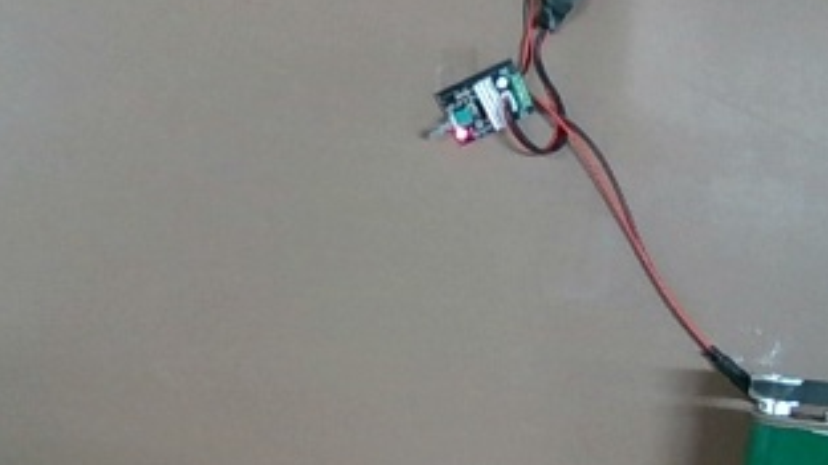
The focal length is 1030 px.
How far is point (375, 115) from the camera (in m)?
0.62
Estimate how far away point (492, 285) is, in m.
0.63
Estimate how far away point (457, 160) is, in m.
0.62
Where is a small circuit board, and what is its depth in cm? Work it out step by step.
Pixel: (494, 96)
Endpoints: (434, 127), (525, 84)
Size in the image = √((525 - 434)² + (127 - 84)²) = 101 px
Actual size ≈ 6.0 cm
Depth = focal length × actual size / size in the image = 1030 × 6.0 / 101 = 61.2 cm
